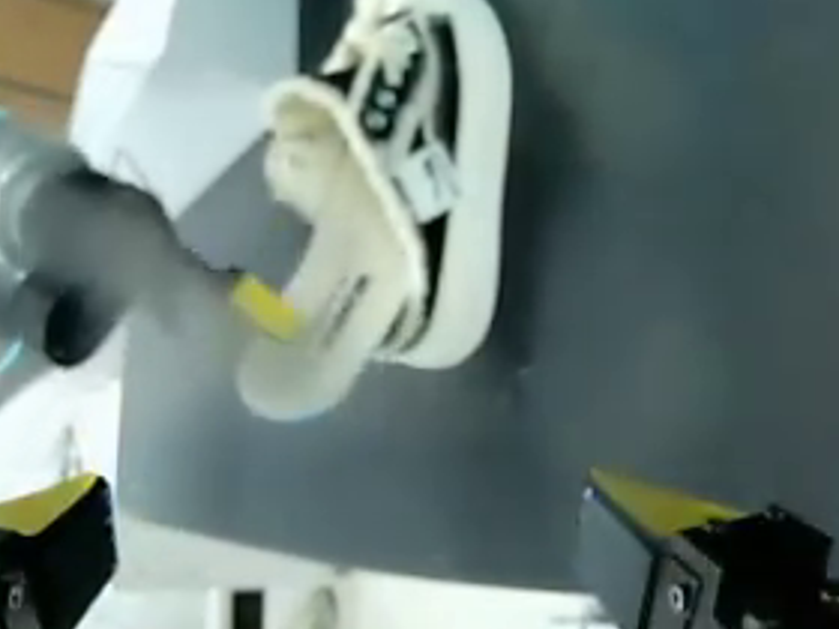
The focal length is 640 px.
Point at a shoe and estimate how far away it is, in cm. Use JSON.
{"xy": [394, 172], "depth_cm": 32.7}
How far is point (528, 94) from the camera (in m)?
0.354
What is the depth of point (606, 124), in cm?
30.6
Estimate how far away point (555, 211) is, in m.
0.322
